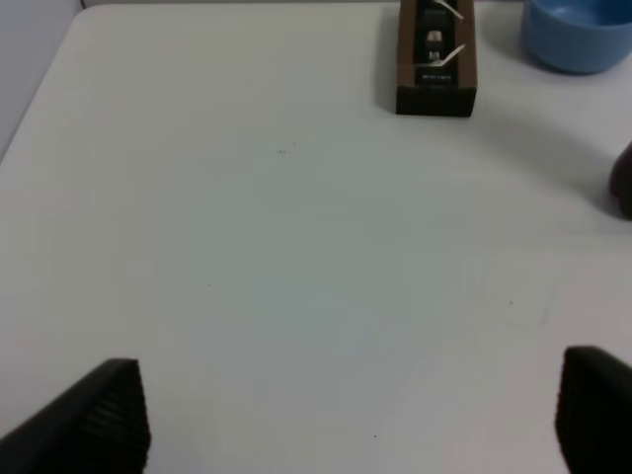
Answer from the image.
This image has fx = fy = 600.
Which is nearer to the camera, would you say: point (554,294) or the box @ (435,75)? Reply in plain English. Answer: Of the box @ (435,75) and point (554,294), the one nearer the lens is point (554,294).
